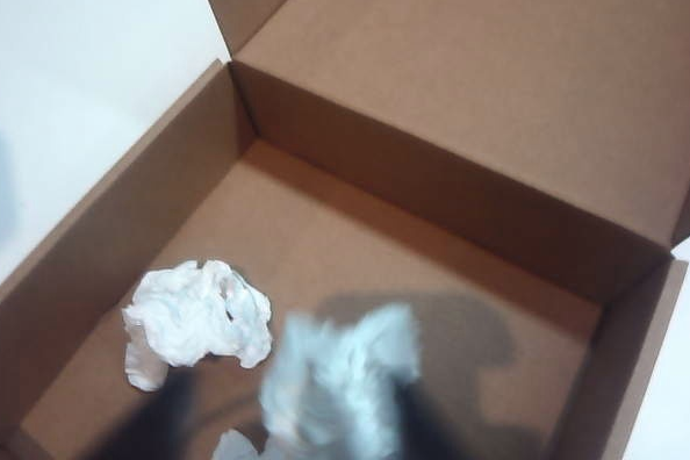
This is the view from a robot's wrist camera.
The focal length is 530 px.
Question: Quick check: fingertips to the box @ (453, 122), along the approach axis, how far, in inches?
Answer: Something like 5.1 inches.

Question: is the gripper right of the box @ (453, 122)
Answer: No.

